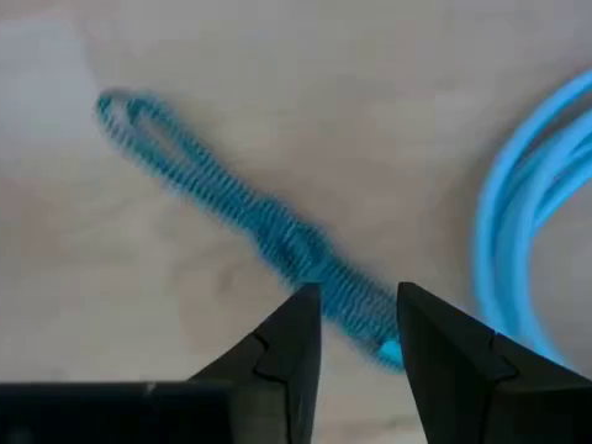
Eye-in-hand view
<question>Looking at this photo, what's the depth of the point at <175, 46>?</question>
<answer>The point at <175, 46> sits about 14.8 cm away.</answer>
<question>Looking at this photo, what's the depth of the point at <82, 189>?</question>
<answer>The point at <82, 189> sits about 16.6 cm away.</answer>
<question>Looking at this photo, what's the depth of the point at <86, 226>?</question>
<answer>The point at <86, 226> sits about 17.1 cm away.</answer>
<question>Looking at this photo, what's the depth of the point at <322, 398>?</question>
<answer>The point at <322, 398> sits about 18.7 cm away.</answer>
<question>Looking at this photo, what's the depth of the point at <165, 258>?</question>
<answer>The point at <165, 258> sits about 17.2 cm away.</answer>
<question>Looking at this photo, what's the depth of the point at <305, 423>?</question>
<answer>The point at <305, 423> sits about 7.7 cm away.</answer>
